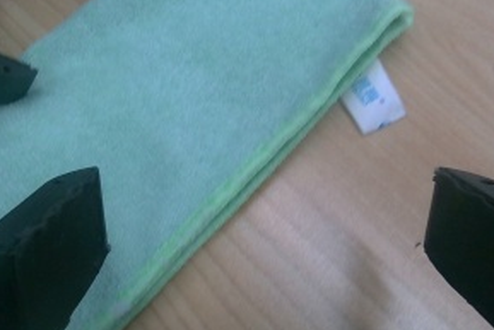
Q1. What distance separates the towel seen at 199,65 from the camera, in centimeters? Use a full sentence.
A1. The distance from the camera to the towel seen at 199,65 is 15.8 centimeters.

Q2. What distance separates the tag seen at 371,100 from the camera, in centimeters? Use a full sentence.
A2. The distance from the camera to the tag seen at 371,100 is 15.2 centimeters.

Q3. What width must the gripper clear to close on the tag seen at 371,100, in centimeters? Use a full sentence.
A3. The breadth of the tag seen at 371,100 is about 2.1 centimeters.

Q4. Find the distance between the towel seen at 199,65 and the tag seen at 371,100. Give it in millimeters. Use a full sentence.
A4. In the real scene, the towel seen at 199,65 and the tag seen at 371,100 are separated by 73 millimeters, point to point.

